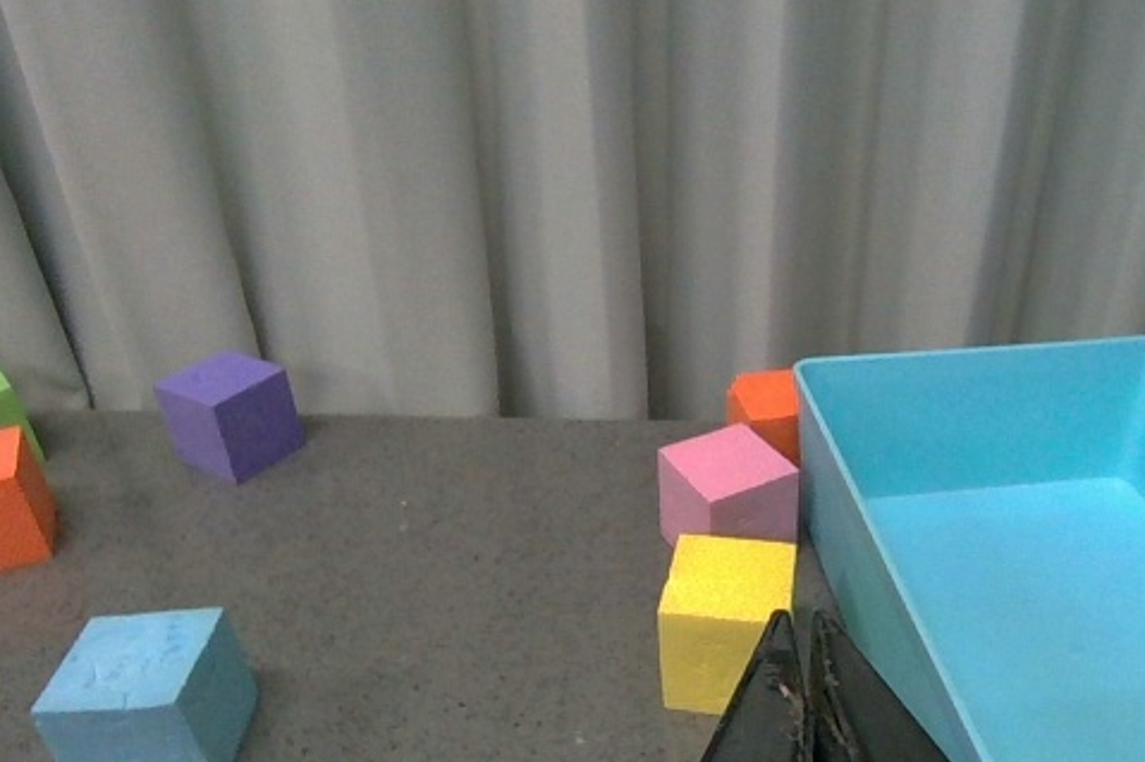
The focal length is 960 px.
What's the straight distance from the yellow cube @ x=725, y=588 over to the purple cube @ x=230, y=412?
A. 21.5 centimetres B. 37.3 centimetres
B

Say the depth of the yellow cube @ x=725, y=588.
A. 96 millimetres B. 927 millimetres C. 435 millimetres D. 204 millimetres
C

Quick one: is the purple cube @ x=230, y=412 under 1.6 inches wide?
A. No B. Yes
A

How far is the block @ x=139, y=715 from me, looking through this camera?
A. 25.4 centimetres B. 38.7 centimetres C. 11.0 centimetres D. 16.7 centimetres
B

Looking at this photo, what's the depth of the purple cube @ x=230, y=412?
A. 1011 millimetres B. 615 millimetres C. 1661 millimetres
B

